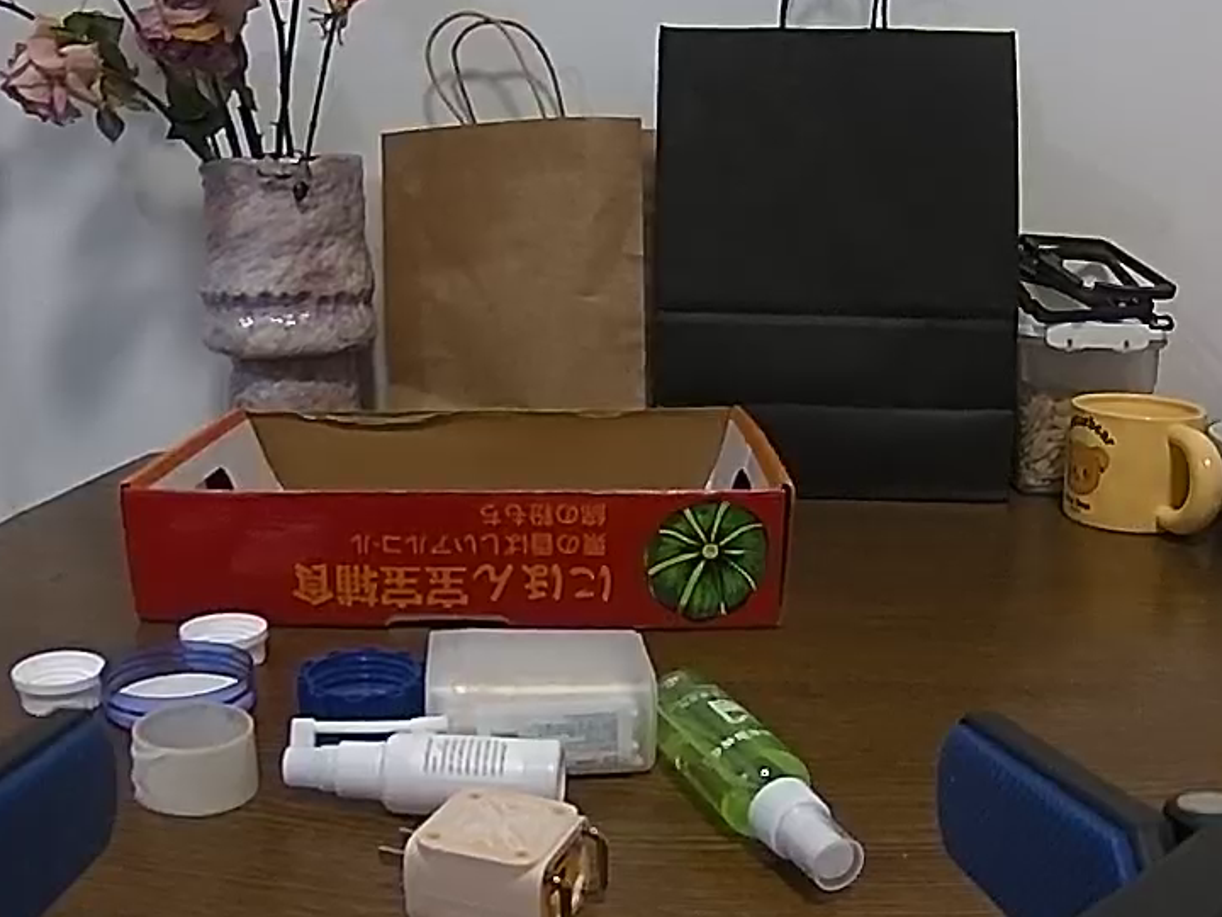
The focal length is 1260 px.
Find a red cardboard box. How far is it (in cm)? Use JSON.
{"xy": [655, 518], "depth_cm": 59.4}
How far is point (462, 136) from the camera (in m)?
0.942
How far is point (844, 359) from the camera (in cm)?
85.3
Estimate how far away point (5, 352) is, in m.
1.102
